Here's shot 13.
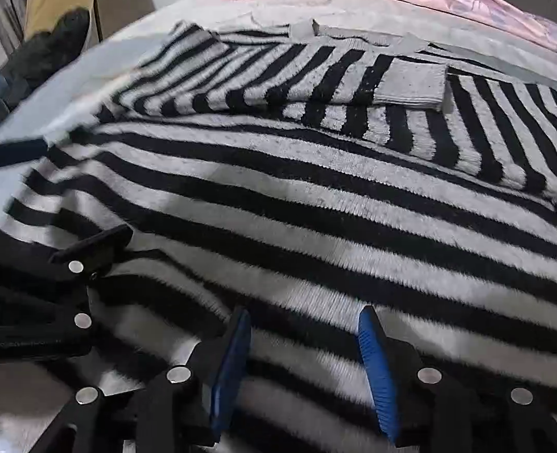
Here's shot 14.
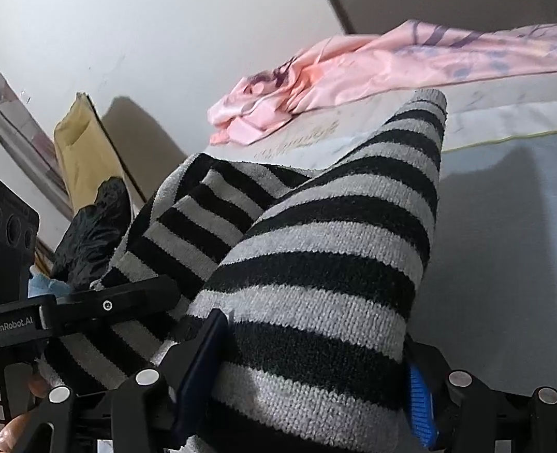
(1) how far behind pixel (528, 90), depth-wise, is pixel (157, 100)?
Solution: 755 mm
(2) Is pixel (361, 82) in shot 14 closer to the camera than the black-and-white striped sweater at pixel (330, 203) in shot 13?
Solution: no
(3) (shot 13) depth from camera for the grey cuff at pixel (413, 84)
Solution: 217 mm
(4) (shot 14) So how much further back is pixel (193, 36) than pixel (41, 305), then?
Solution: 726 mm
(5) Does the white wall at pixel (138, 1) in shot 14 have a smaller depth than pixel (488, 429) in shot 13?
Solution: no
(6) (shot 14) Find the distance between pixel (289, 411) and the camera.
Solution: 76 mm
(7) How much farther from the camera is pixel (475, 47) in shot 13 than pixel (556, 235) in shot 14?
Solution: 132 mm
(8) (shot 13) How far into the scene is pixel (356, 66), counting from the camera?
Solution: 244 mm
